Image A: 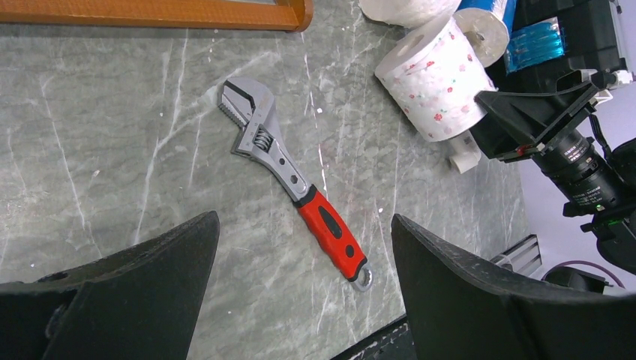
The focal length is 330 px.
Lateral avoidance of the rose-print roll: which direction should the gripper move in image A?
left
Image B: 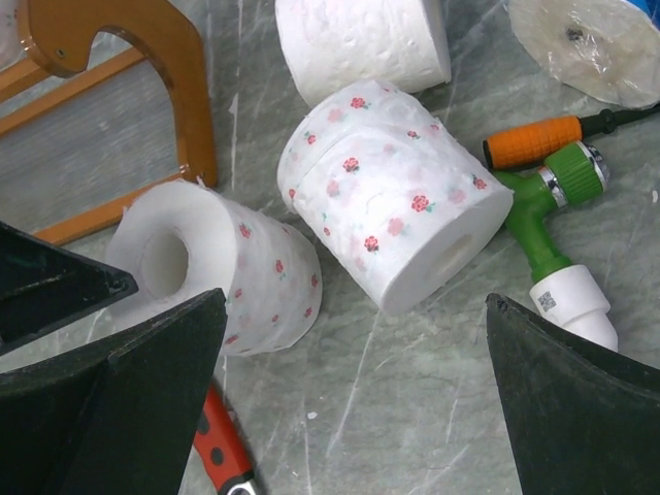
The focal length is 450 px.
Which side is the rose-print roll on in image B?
left
